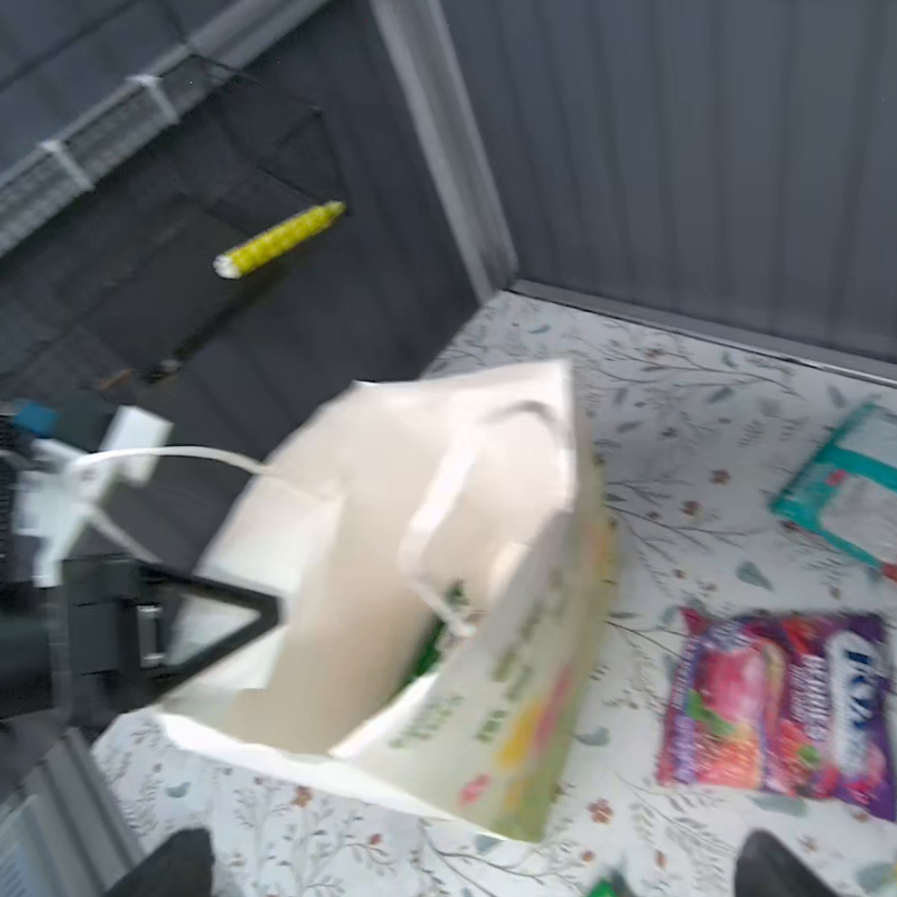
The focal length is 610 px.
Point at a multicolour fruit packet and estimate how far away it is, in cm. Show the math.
Position in the image: (773, 722)
Edges: (777, 793), (799, 614)
Size in pixels = sqrt((799 - 777)**2 + (793 - 614)**2) = 180 px
Physical size ~ 11.8 cm
Depth = focal length * physical size / size in pixels = 610 * 11.8 / 180 = 40.0 cm
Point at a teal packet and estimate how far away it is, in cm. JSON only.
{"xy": [888, 493], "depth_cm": 46.3}
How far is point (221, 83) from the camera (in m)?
0.52
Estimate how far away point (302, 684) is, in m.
0.36
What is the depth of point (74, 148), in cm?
46.8
